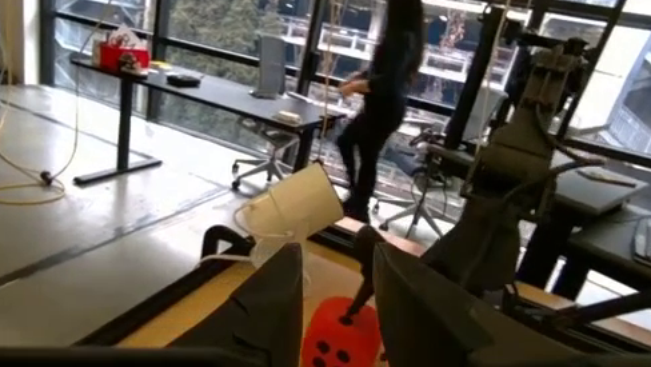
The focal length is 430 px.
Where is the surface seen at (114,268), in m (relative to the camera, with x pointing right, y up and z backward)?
(-1.069, -0.431, -2.092)

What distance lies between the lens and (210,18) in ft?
12.242

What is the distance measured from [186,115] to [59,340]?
9.337ft

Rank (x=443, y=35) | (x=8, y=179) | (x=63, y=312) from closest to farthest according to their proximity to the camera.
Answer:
(x=63, y=312), (x=8, y=179), (x=443, y=35)

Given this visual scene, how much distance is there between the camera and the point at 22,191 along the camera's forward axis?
2587 mm

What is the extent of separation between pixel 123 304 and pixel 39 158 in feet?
6.114

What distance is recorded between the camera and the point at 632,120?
114.02 inches

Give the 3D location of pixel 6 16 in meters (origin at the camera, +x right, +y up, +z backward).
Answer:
(-3.130, 1.636, -3.981)

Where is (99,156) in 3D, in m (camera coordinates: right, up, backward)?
(-1.812, 0.213, -3.320)

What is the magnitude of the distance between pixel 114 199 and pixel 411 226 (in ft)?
6.699

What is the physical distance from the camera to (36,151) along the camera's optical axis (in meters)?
3.167

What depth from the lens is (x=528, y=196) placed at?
421 mm

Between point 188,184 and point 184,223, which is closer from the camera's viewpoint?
point 184,223

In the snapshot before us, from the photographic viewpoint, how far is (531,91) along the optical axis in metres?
0.480

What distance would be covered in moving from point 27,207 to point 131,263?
0.858 metres

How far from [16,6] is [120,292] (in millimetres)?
3704

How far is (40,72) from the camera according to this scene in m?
4.420

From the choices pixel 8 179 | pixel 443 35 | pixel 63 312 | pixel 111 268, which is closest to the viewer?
pixel 63 312

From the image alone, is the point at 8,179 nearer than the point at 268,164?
Yes

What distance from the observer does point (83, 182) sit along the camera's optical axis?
9.384 feet

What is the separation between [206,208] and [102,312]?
1.189 metres

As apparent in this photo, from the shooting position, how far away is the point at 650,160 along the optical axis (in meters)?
2.906

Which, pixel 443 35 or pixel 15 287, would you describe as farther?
pixel 443 35
